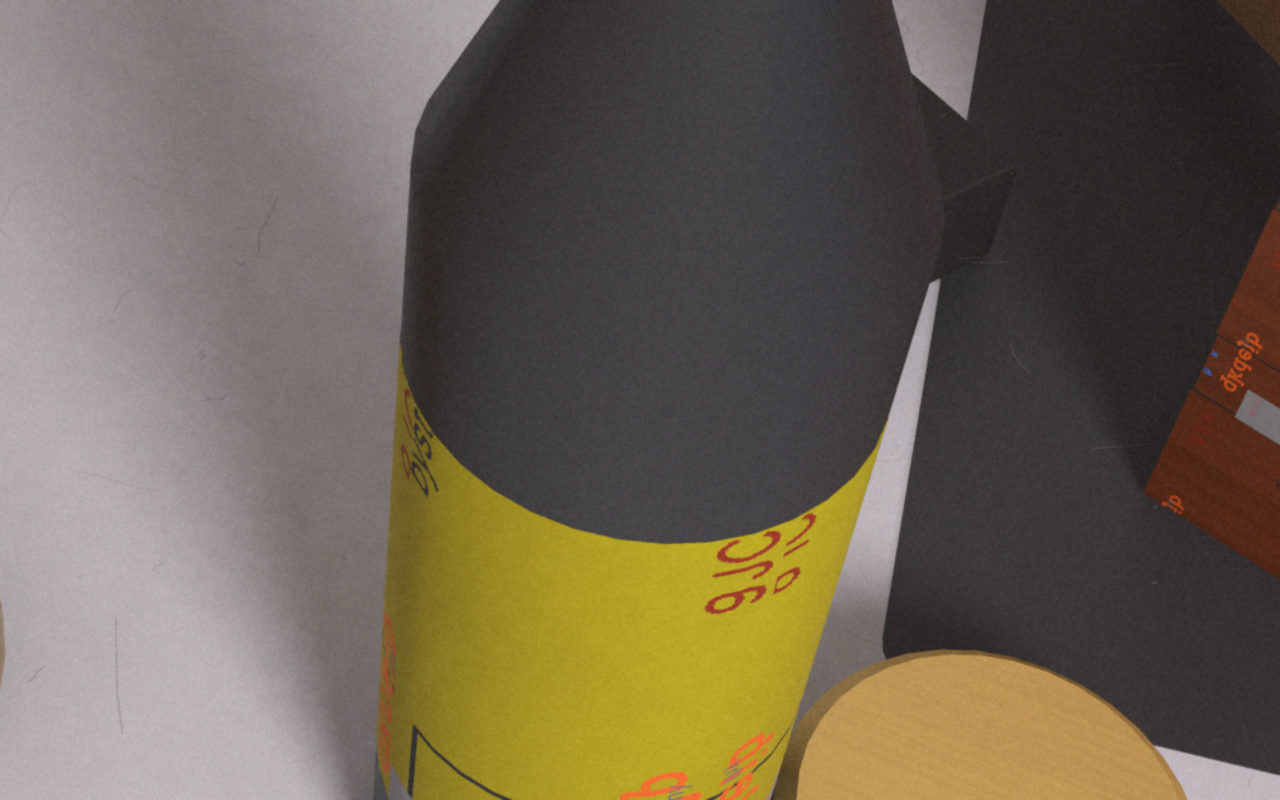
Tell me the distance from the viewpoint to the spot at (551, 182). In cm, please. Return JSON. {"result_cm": 28.6}
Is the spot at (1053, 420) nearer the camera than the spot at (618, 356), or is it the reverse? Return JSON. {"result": "spot at (618, 356)"}
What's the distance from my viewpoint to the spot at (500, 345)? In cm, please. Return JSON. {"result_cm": 30.0}
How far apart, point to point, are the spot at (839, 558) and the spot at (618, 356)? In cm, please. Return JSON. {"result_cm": 7.7}
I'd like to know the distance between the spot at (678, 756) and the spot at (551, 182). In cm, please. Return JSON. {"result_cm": 11.7}
